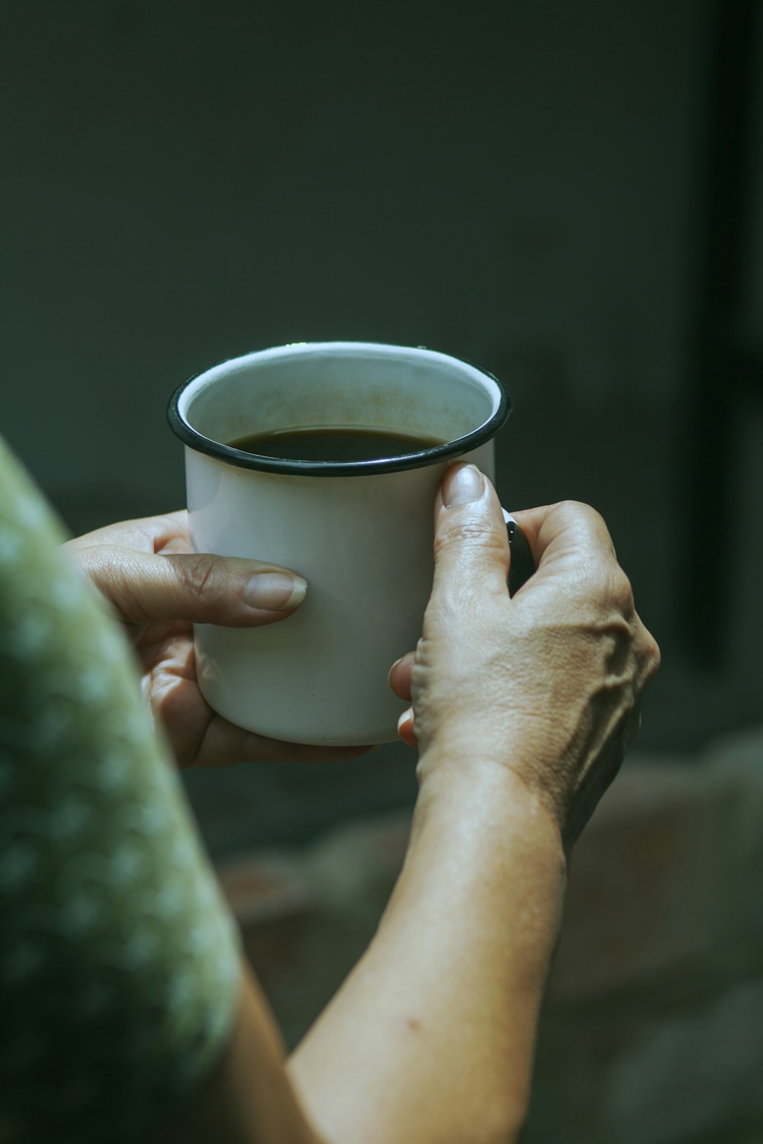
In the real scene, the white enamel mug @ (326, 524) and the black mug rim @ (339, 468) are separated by 1.7 cm, point to point.
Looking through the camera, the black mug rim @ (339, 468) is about 44.2 cm away.
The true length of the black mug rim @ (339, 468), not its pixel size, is 7.8 cm.
